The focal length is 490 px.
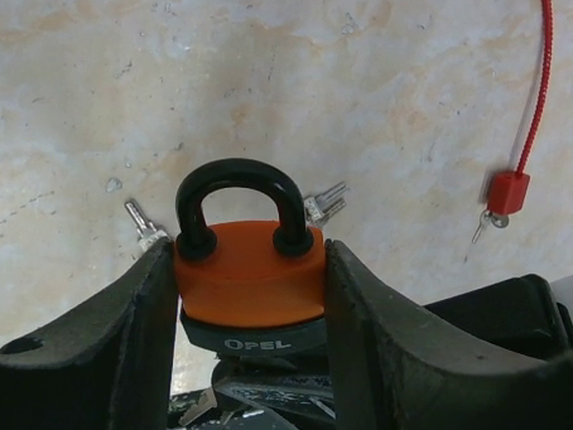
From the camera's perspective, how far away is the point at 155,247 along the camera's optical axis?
0.134 meters

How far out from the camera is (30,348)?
0.227 ft

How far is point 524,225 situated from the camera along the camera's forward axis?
47.2 centimetres

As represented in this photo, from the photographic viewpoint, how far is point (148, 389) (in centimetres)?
9.9

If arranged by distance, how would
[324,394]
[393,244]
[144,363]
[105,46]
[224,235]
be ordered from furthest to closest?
[393,244] → [105,46] → [324,394] → [224,235] → [144,363]

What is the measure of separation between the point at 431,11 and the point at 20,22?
0.820 ft

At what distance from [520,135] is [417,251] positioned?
12.9cm

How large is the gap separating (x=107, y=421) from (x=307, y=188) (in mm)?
273

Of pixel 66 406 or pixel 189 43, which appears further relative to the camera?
pixel 189 43

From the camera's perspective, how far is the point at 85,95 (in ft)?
0.811

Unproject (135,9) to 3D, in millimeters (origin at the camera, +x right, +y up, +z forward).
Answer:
(-77, 105, 242)

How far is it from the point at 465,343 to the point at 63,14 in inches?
9.20

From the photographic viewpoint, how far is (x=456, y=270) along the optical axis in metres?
0.453

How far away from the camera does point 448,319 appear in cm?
19.9

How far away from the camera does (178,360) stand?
0.349 meters

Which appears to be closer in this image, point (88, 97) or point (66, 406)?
point (66, 406)

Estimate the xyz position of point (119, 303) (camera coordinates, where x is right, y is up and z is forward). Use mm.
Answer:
(-32, -17, 94)

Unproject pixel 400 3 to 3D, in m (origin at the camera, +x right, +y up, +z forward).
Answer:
(0.073, 0.136, 0.314)

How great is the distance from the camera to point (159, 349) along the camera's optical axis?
0.111 m

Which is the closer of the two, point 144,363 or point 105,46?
point 144,363

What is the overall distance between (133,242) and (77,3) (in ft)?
0.452

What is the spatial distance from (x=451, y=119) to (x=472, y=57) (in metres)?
0.046

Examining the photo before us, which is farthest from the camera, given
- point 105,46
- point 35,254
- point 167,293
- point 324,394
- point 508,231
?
point 508,231
